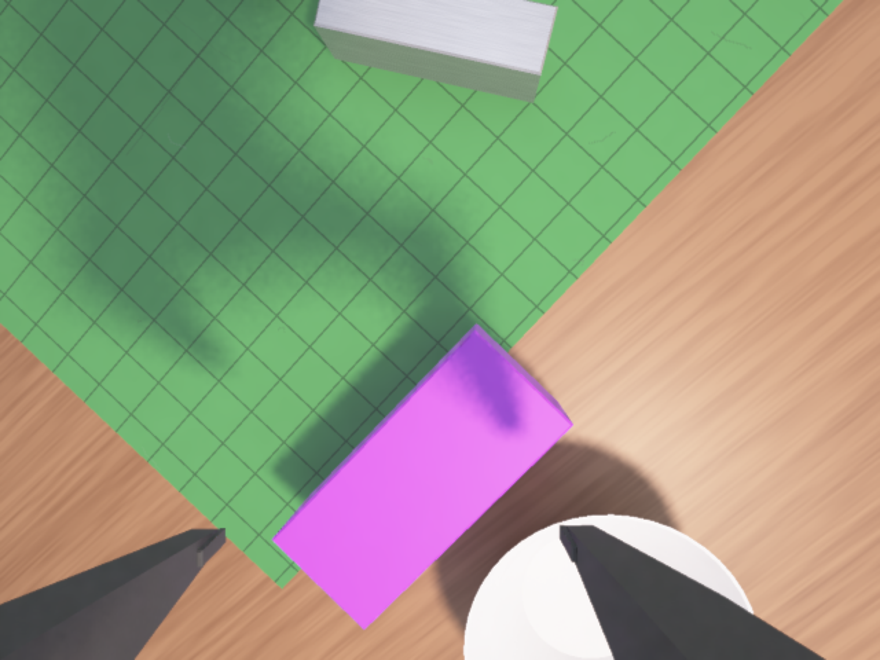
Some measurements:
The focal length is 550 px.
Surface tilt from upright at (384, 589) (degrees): 90
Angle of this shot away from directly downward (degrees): 6
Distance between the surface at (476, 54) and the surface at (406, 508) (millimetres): 170
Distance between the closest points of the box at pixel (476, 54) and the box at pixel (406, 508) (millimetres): 96
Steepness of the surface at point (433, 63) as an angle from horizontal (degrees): 90
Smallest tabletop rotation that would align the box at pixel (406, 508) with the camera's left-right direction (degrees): 46
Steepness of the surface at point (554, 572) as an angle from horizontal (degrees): 0
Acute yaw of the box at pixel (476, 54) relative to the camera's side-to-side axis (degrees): 14
